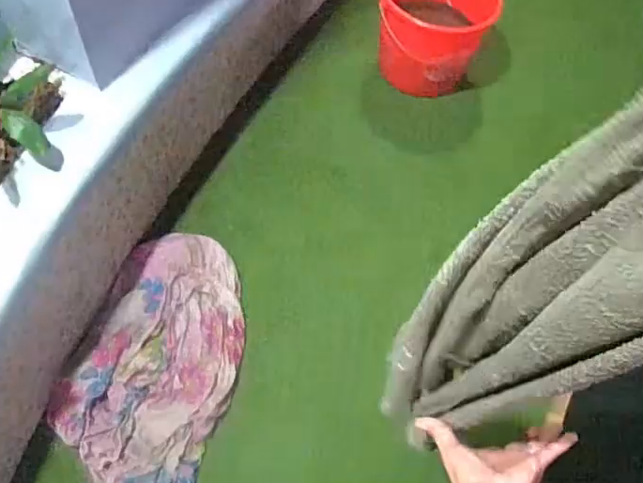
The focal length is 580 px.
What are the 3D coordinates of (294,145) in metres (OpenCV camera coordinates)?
(-0.080, -0.276, 1.658)

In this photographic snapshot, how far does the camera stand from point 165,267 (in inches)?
57.31

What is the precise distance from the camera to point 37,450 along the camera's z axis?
4.128ft

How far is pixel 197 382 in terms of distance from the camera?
1330 millimetres

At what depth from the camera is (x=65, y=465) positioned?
123.2cm

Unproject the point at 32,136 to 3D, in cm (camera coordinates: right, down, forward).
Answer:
(-55.1, -20.4, 98.7)

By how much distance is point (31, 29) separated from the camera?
40.35 inches

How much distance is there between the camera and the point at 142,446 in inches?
48.86

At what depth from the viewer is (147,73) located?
1.182 metres

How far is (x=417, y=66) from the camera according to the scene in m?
1.577

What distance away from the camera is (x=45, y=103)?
122.2 cm
